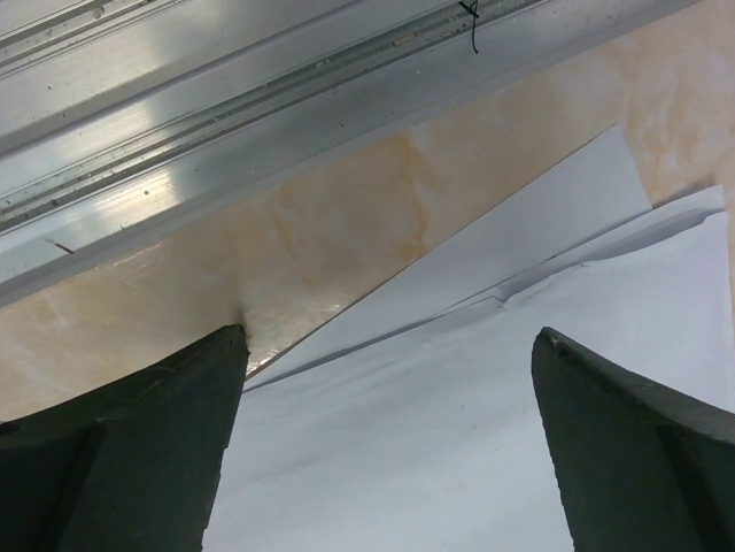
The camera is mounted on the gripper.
Q: What's the z-distance of point (x=238, y=307) from the camera, in centimeters?
A: 15.1 cm
Q: What's the z-distance of point (x=309, y=250) from the camera, in centimeters?
A: 14.6 cm
Q: What's the z-distance of point (x=396, y=46) from the camera, in centimeters?
A: 13.5 cm
Q: What's the z-distance of point (x=216, y=454) from the camera, in centimeters?
A: 12.7 cm
Q: What's the z-distance of point (x=538, y=459) from the camera, in centimeters?
A: 19.4 cm
